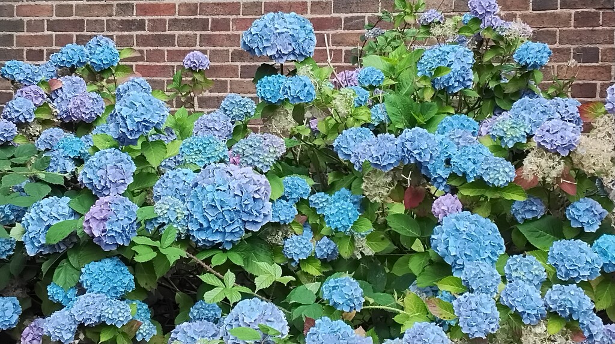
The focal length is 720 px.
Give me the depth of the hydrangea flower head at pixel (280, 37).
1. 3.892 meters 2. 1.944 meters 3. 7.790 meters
2
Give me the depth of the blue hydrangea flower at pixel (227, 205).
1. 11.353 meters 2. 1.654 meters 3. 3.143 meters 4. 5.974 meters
2
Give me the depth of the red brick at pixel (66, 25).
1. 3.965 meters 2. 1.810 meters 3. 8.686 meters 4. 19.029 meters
1
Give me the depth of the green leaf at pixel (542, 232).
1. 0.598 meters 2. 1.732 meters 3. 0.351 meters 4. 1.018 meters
2
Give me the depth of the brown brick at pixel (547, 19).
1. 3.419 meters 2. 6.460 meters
1
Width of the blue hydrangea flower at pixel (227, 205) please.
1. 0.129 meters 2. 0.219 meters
2
